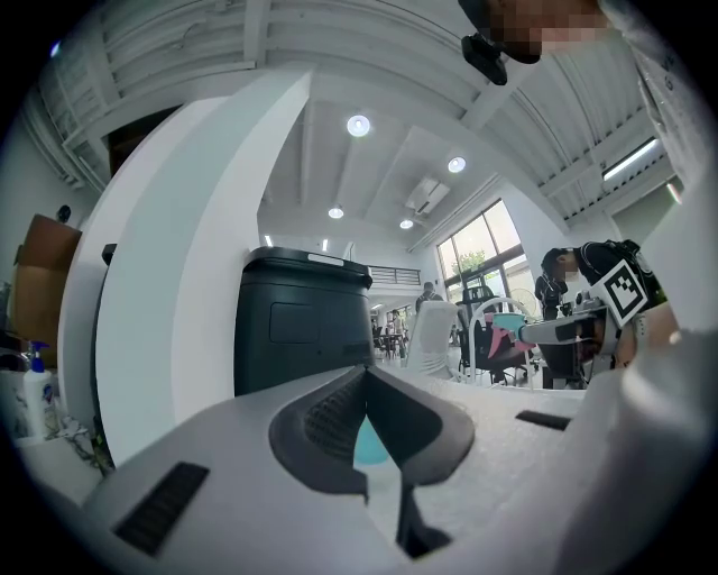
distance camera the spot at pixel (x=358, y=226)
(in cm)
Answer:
655.9 cm.
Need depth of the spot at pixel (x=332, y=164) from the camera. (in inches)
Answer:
170.8 in.
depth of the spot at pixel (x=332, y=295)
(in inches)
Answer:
23.6 in.
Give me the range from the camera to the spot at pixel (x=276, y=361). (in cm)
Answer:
43.9 cm.
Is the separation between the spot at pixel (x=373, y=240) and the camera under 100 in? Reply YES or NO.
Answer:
NO.
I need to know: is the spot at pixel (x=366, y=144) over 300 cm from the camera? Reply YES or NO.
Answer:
YES.
